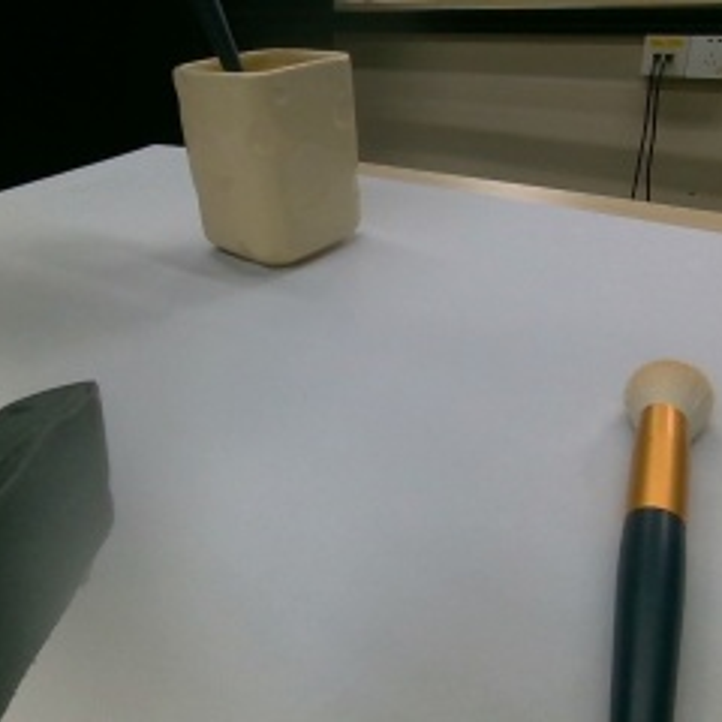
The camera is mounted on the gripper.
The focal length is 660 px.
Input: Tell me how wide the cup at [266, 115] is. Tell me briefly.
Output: About 9.6 cm, judging by the image.
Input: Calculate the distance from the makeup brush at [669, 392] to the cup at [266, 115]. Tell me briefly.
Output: Around 23.6 cm.
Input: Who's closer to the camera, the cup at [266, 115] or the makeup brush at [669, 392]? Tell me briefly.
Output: The makeup brush is closer to the camera.
